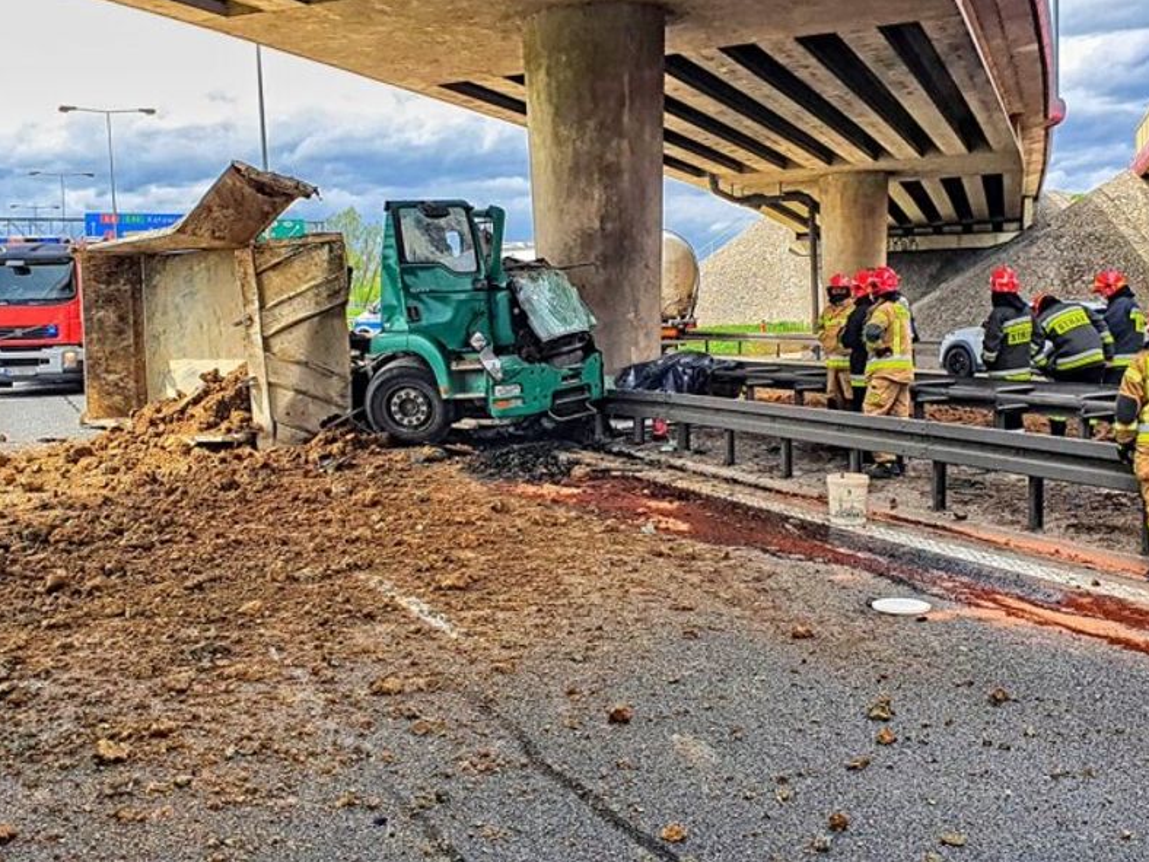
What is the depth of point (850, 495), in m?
7.754
